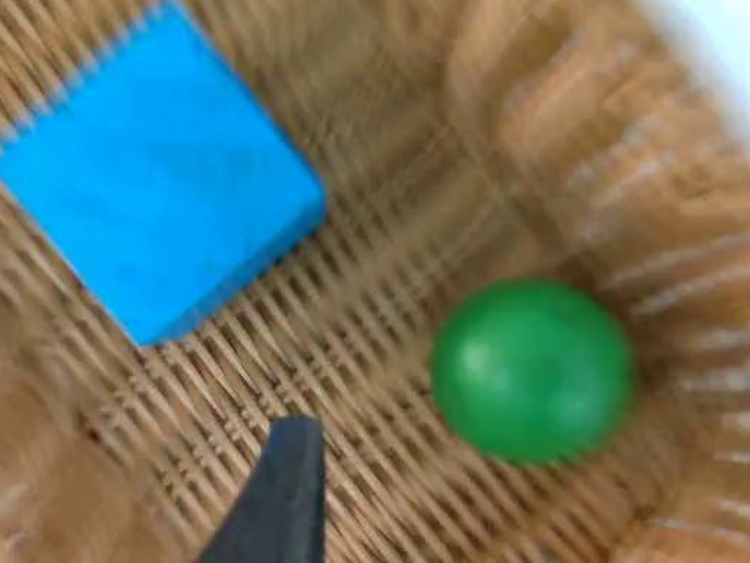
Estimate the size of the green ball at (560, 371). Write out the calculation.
Actual span ≈ 4.6 cm
Endpoints: (433, 371), (633, 371)
Span in the image = 633 - 433 = 200 px
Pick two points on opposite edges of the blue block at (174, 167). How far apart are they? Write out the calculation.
Actual span ≈ 5.0 cm
Endpoints: (65, 258), (255, 102)
Span in the image = √((255 - 65)² + (258 - 102)²) = 246 px
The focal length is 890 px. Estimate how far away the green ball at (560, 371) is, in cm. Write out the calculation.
Depth = focal length · actual span / span in the image = 890 · 4.6 / 200 = 20.5 cm
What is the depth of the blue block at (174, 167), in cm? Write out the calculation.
Depth = focal length · actual span / span in the image = 890 · 5.0 / 246 = 18.1 cm
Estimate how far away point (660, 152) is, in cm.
19.3
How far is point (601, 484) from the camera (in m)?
0.232
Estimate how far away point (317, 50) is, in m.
0.236
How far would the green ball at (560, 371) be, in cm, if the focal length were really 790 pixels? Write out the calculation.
Depth = focal length · actual span / span in the image = 790 · 4.6 / 200 = 18.2 cm
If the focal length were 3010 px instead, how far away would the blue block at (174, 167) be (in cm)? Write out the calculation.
Depth = focal length · actual span / span in the image = 3010 · 5.0 / 246 = 61.2 cm
